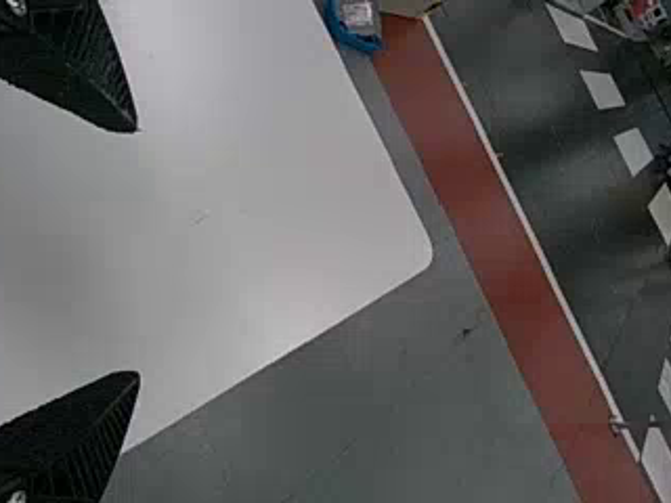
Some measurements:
How far away does the point at 521,426 sit from the point where this was shot? Answer in a sentence.
Answer:
It's about 2126 millimetres away.
Determine the distance from the point at 177,45 to the point at 160,221. Answer in a sentence.
Answer:
That's roughly 195 millimetres.
Of the two, the point at 160,221 and the point at 638,263, which is closest to the camera? Tell me briefly.
Answer:
The point at 160,221, it seems.
Of the point at 223,436 and the point at 313,72, which one is farther from the camera? Answer in a sentence.
Answer:
That would be the point at 223,436.
the depth at the point at 353,474? Answer in a sentence.
Answer:
It's 1421 millimetres away.
